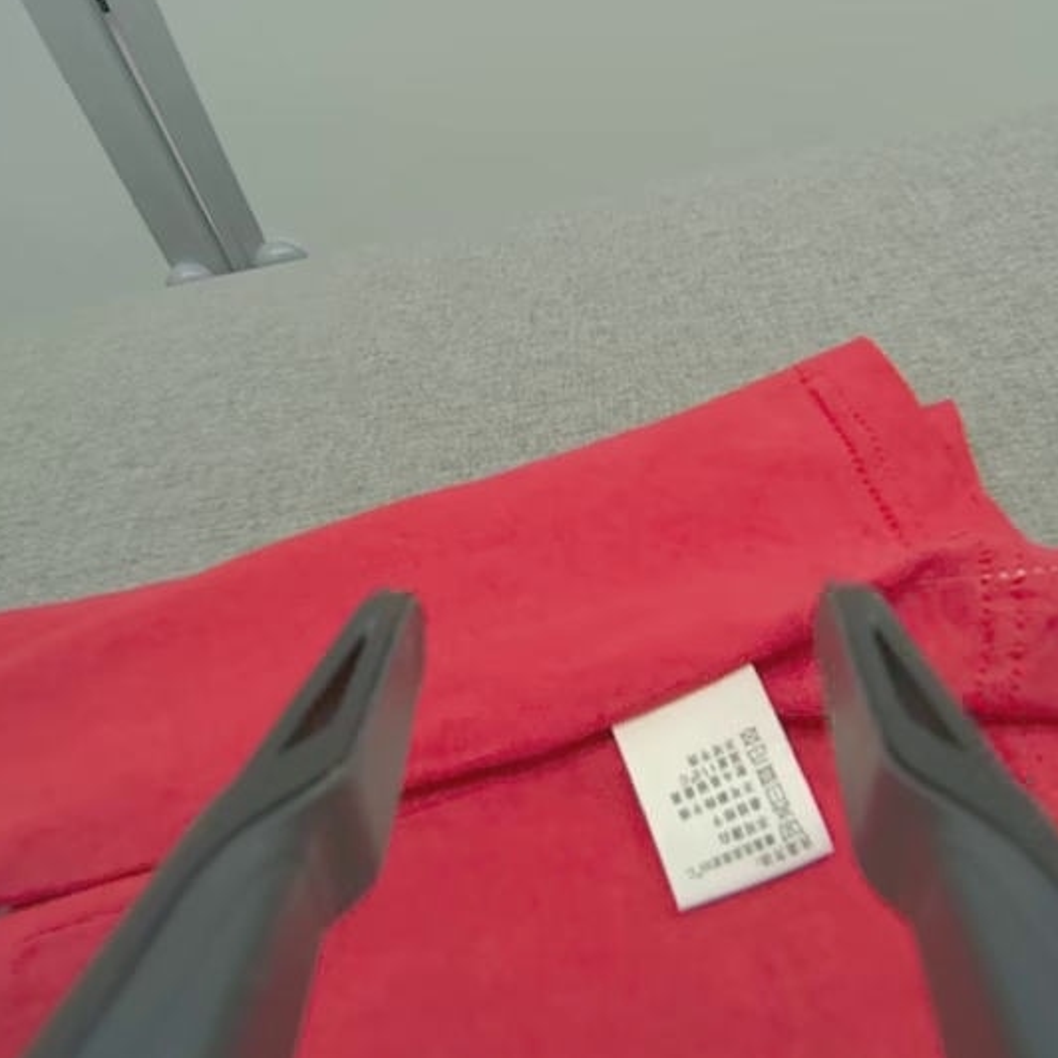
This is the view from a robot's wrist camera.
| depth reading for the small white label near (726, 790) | 0.158 meters. |
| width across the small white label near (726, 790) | 0.026 meters. |
